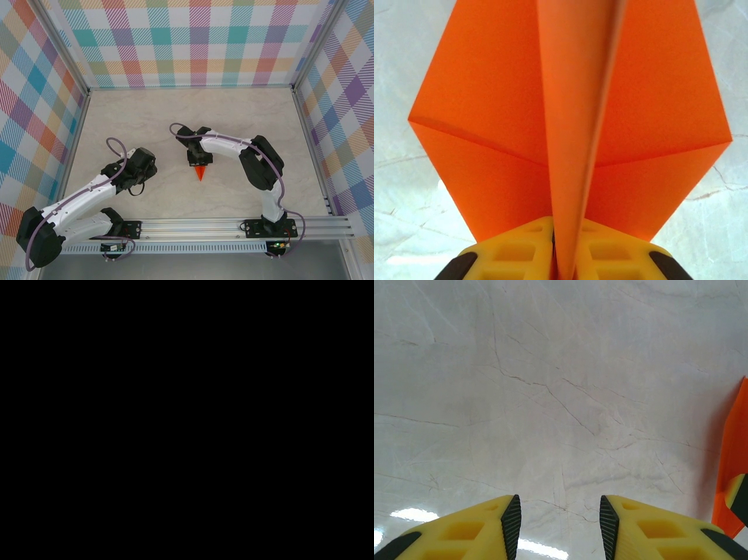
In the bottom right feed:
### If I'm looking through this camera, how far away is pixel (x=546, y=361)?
7.1 in

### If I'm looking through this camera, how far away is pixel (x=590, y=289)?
7.6 in

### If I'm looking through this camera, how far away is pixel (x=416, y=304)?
5.8 in

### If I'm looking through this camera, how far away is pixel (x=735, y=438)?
10.2 in

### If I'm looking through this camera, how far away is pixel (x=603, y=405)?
7.9 in

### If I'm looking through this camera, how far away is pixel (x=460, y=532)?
2.8 in

